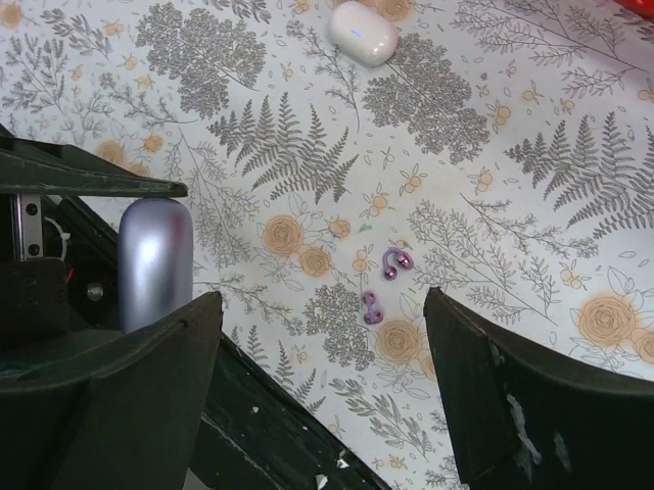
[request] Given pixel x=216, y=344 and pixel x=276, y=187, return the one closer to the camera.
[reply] Pretty sure it's pixel x=216, y=344.
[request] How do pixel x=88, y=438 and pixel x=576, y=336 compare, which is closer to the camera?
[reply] The closer one is pixel x=88, y=438.
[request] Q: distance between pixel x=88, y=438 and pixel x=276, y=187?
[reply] I'd say 33.7 centimeters.
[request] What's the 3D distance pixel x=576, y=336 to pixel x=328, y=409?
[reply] Estimated: 22.6 centimeters.
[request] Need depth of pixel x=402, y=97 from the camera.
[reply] Its depth is about 36.7 centimeters.
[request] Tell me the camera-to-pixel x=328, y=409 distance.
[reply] It's 37.6 centimeters away.
